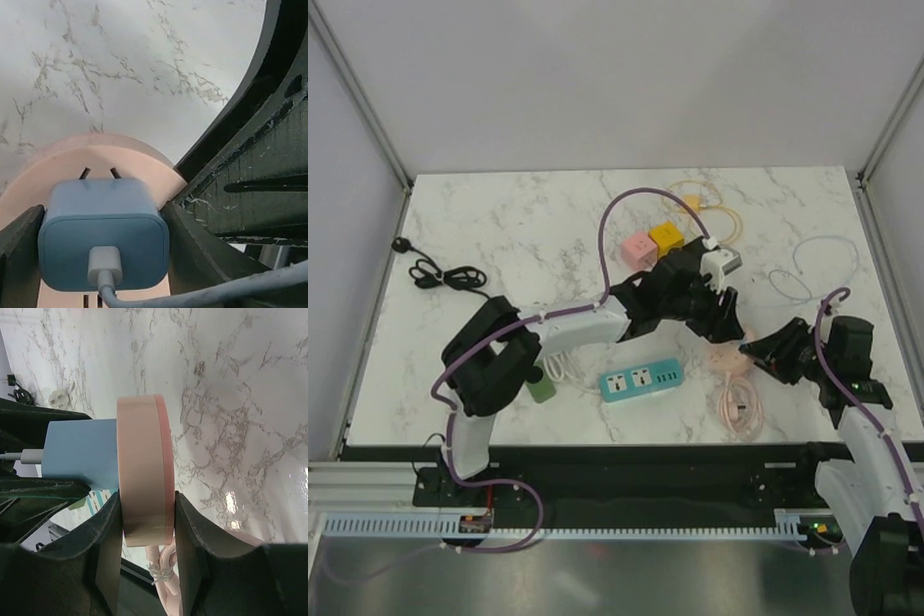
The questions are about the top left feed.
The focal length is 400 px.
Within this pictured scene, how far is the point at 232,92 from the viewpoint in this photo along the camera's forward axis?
0.358 m

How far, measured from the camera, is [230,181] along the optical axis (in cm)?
16.2

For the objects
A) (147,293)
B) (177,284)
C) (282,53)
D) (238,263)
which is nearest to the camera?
(238,263)

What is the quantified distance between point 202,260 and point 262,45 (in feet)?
0.441

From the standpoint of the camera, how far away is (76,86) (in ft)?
0.889

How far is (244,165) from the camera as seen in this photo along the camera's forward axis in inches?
6.33

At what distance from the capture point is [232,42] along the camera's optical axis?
1.209 feet

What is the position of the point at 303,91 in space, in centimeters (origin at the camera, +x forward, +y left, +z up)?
(14.6, -5.2, 2.2)

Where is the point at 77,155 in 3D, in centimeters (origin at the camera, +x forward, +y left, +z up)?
(15.9, 3.1, -0.1)

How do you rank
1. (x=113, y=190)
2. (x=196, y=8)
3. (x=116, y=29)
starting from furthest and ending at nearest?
(x=196, y=8)
(x=116, y=29)
(x=113, y=190)

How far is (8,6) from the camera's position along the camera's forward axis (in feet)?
0.824

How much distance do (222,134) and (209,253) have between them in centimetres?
10.7

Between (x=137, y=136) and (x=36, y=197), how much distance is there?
0.466 ft

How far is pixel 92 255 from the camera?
4.81 inches

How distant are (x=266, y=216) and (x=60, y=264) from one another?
0.087m

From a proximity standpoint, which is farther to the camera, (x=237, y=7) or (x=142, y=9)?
(x=237, y=7)

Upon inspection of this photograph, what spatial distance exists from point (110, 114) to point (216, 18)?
0.484ft

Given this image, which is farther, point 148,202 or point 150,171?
point 150,171

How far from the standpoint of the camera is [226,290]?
0.251 ft

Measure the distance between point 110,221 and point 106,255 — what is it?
0.034ft

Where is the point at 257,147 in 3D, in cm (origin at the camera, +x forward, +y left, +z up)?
(15.9, -4.0, 0.2)

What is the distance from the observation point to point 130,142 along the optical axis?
17.3 centimetres

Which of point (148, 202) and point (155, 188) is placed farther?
point (155, 188)
